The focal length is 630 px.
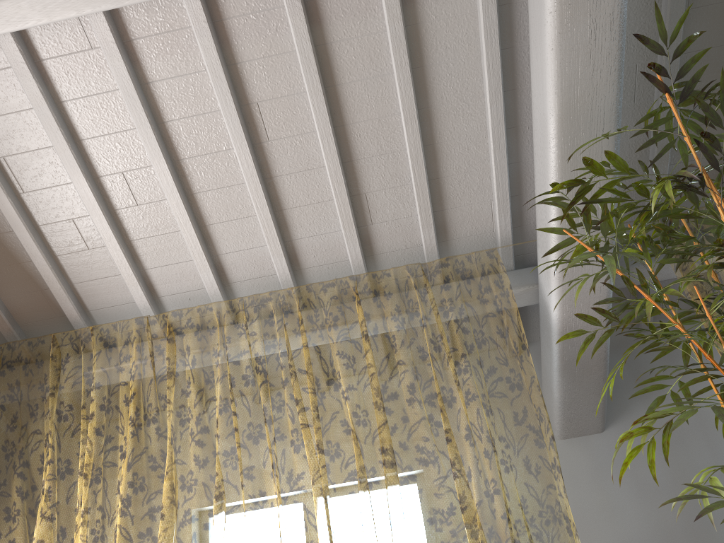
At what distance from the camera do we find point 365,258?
3.66m

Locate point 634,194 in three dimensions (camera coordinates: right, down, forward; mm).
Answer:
(1530, -431, 3521)

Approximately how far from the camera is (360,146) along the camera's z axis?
10.7 feet

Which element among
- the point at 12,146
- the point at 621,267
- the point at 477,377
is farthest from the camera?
the point at 477,377

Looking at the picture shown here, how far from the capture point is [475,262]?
10446 millimetres

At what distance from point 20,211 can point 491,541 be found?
802cm

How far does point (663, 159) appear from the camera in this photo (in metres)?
3.33

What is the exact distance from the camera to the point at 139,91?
9.75 ft

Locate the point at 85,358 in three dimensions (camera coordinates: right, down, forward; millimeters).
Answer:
(-5518, 1741, 12499)

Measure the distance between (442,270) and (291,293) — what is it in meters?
2.84

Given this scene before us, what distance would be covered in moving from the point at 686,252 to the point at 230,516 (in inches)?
424

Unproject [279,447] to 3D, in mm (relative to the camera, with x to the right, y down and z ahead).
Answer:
(-1508, 3230, 11482)

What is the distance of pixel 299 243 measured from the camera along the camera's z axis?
3577 mm

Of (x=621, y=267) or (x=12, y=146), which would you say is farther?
(x=12, y=146)

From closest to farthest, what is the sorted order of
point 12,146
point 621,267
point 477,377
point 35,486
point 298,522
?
1. point 621,267
2. point 12,146
3. point 477,377
4. point 298,522
5. point 35,486

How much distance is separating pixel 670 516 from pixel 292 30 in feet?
10.9

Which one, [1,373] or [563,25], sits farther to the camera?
[1,373]

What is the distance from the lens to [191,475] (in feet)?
37.4

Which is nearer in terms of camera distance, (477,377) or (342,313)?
(477,377)

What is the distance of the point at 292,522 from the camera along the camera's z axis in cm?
1096

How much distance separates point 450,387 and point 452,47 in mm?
8091

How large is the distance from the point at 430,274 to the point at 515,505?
3.94 m

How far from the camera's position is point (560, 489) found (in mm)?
8230
